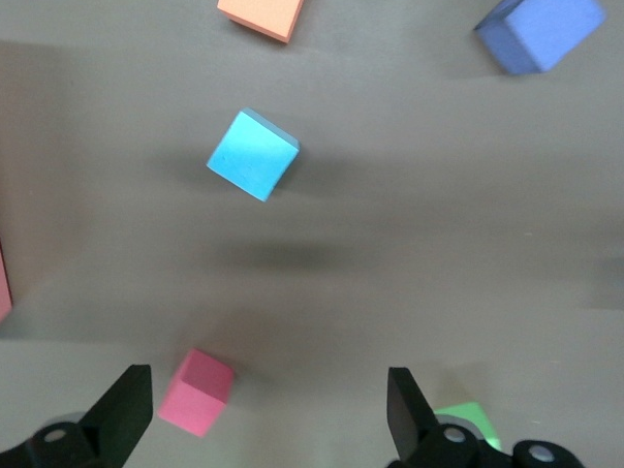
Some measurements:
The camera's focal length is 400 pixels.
- The blue block near (255, 152): lateral and vertical shift needed to align the TCP?
a) left: 1.0 inches; down: 4.3 inches b) right: 1.0 inches; down: 4.3 inches c) left: 1.0 inches; up: 4.3 inches d) right: 1.0 inches; up: 4.3 inches
- c
- Shift needed to aim at the cube near (195, 400), excluding any forward motion?
a) left: 4.1 inches; down: 6.3 inches b) right: 4.1 inches; up: 6.3 inches c) left: 4.1 inches; up: 6.3 inches d) right: 4.1 inches; down: 6.3 inches
- a
- how far is the blue block near (255, 152) in front of gripper along the direction its pointing
a) 17.2 inches b) 11.8 inches c) 8.0 inches
- c
- Distance the end effector must still advance to come level with the cube near (195, 400)?
a) 6.9 inches b) 10.6 inches c) 16.1 inches
- b
